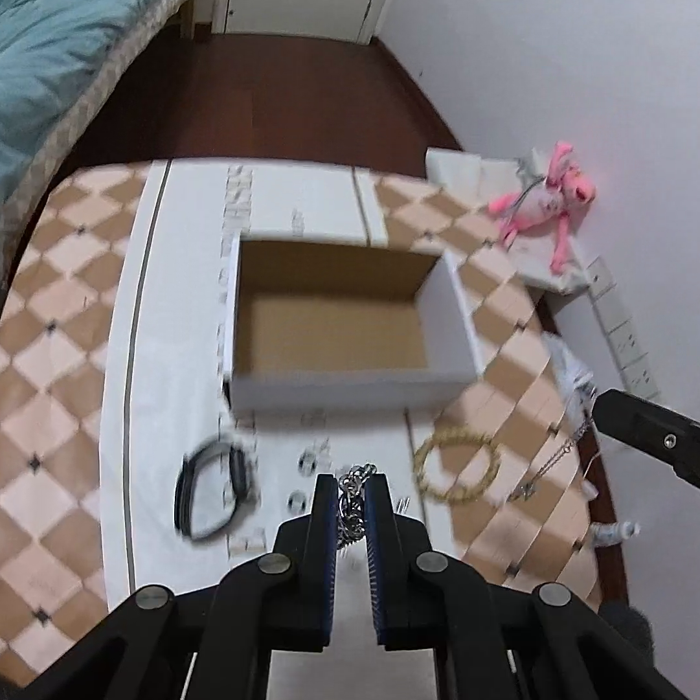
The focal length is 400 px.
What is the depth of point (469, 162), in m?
0.937
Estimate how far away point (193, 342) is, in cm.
31.1
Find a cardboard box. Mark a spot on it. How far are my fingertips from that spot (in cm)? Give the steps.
Where the fingertips would meet: at (346, 485), depth ≈ 13.1 cm
Cardboard box: at (328, 326), depth ≈ 34.7 cm
Ahead = object depth − fingertip depth = 34.7 − 13.1 = 21.6 cm
Right of the fingertips ≈ -1.6 cm
Down from the fingertips ≈ -8.4 cm
Distance = √(ahead² + right² + down²) = √(21.6² + (-1.6)² + (-8.4)²) = 23.2 cm
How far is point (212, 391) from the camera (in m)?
0.299
